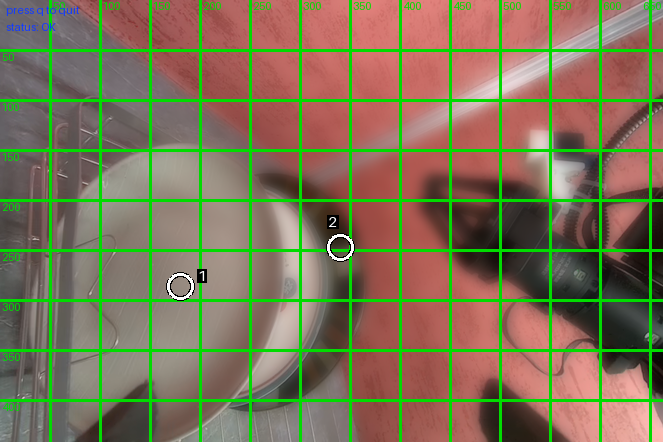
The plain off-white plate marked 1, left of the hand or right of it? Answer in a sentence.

The side of the gripper that the plain off-white plate marked 1 is on is the left.

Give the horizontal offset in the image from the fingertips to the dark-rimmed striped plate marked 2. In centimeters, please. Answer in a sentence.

In the left-right direction, the dark-rimmed striped plate marked 2 is displaced from the claw by 2.5 cm right.

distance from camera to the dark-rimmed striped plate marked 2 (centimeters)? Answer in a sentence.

The photo places the dark-rimmed striped plate marked 2 at a depth of 33.0 cm.

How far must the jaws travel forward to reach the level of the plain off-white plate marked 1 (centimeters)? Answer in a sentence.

Measured along the approach axis, the fingertips are short of the plain off-white plate marked 1 by 13.6 cm.

